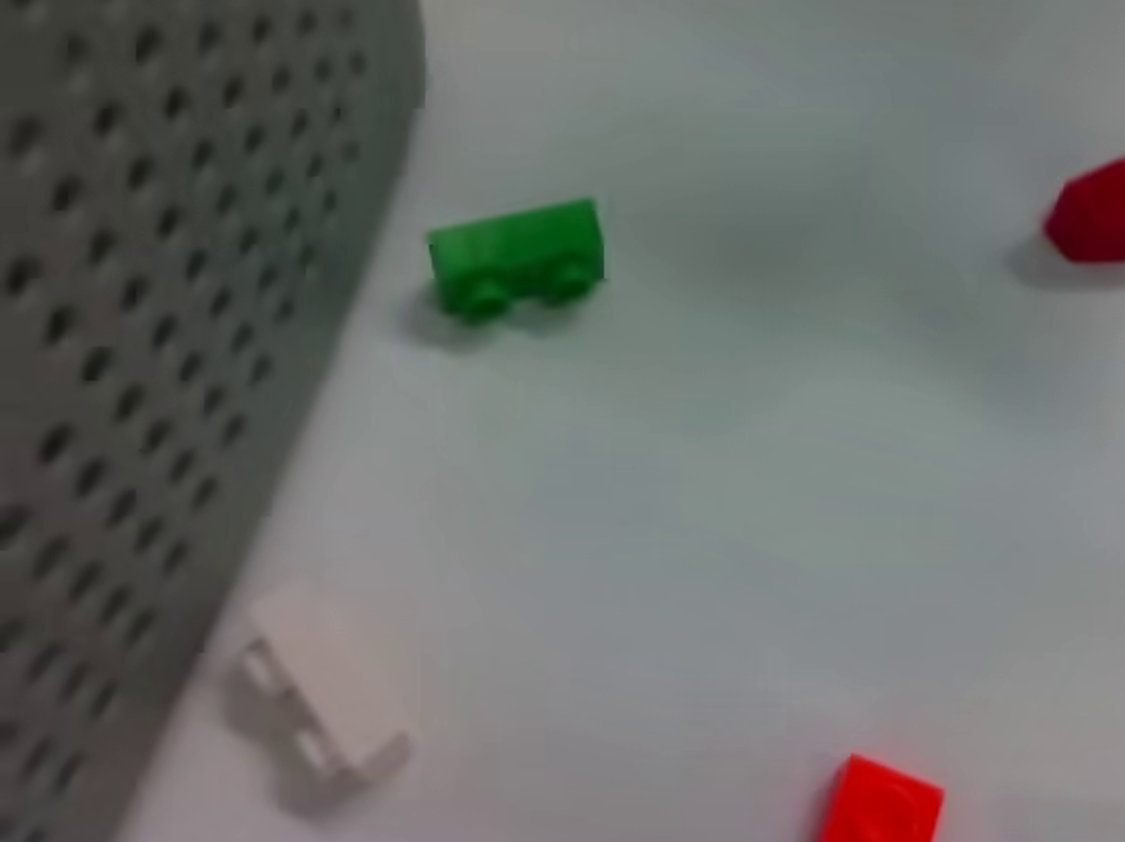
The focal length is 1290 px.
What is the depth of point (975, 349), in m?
0.245
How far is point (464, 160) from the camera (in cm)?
26.1
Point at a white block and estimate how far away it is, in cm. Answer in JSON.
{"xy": [305, 653], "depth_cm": 20.3}
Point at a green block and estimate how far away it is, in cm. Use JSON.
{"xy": [545, 251], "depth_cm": 23.5}
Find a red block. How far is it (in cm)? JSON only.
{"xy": [885, 813], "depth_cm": 19.8}
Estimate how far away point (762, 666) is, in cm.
21.8
